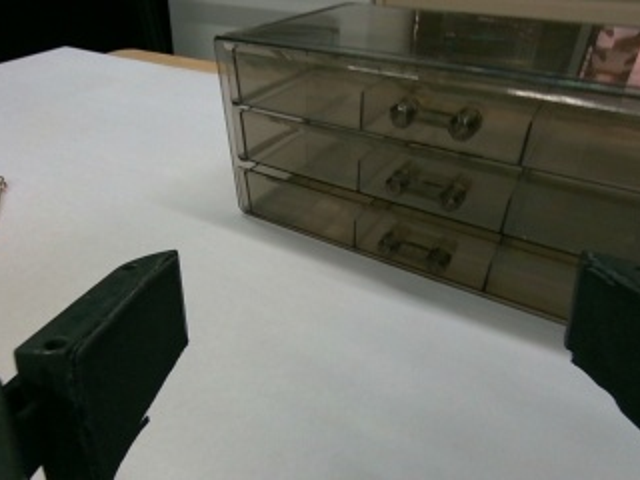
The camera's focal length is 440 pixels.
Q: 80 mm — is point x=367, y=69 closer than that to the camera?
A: nope
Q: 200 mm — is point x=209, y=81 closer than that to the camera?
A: nope
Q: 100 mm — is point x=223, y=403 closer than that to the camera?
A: nope
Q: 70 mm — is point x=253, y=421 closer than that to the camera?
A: nope
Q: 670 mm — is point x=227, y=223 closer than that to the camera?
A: yep
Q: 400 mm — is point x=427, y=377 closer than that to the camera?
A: yep
